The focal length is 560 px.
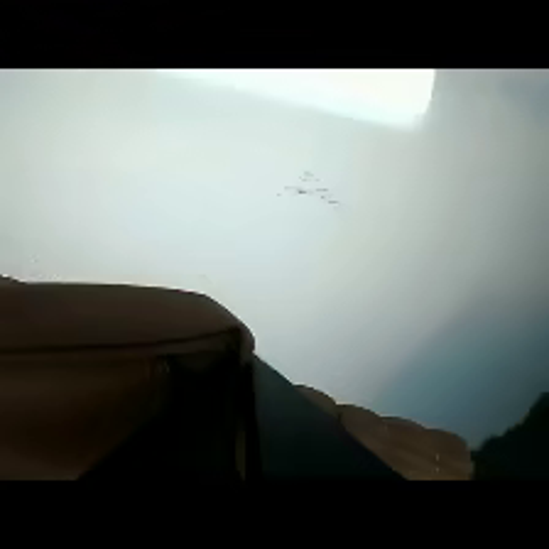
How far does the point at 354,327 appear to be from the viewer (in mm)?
255

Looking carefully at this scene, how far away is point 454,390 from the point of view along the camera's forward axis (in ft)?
0.86

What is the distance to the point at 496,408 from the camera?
0.27 m

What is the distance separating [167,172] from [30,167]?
0.06 m

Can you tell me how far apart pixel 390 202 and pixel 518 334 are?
0.09 meters

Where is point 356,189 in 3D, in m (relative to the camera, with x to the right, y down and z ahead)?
(0.052, -0.051, 0.249)

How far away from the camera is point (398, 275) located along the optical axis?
25.4 cm

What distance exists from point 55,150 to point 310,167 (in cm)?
10.9

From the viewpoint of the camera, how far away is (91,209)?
0.24 meters

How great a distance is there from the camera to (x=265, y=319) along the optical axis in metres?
0.25

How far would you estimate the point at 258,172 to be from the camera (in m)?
0.24

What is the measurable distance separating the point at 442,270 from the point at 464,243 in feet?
0.05

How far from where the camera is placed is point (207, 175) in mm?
243

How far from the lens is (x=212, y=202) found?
0.24 m

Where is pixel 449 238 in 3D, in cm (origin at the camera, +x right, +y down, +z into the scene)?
(9.6, -3.0, 25.5)

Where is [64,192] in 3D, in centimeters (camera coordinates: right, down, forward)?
(-7.4, -4.8, 23.9)

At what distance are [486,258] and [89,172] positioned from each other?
0.593 ft

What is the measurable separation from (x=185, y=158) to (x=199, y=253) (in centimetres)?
4.1
